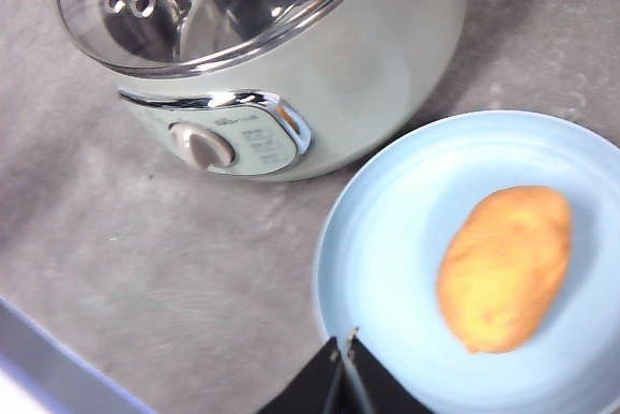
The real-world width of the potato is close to six centimetres.
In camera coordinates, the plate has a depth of twenty-six centimetres.
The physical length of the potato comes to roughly nine centimetres.
